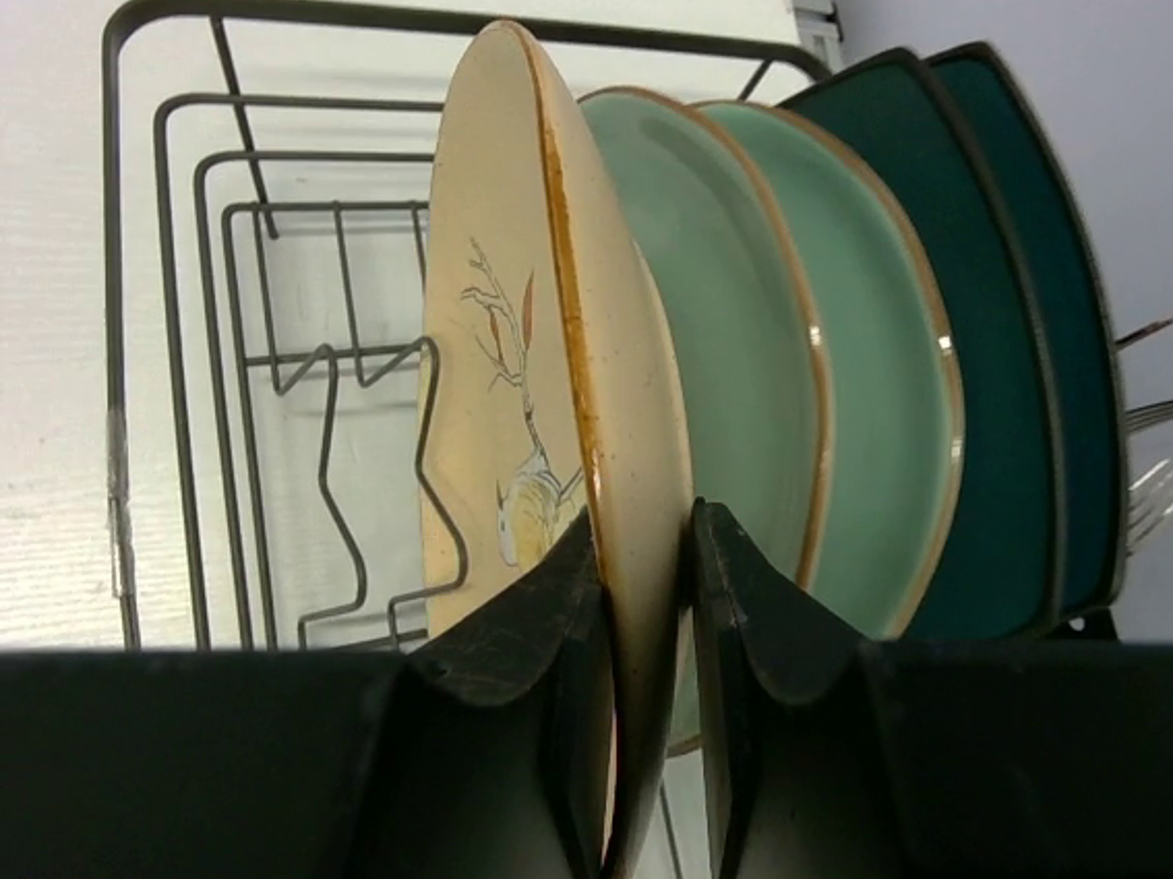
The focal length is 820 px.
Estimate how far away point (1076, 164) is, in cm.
39.0
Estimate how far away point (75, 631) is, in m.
0.272
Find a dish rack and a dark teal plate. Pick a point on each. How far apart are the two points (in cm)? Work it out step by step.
Dish rack: pixel (241, 375), depth ~ 30.9 cm
Dark teal plate: pixel (973, 71), depth ~ 23.7 cm
Gap across the image ~ 26.5 cm
Depth gap = 30.9 - 23.7 = 7.2 cm
Distance = sqrt(gap across the image**2 + depth gap**2) = sqrt(26.5**2 + 7.2**2) = 27.5 cm
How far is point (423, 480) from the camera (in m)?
0.248
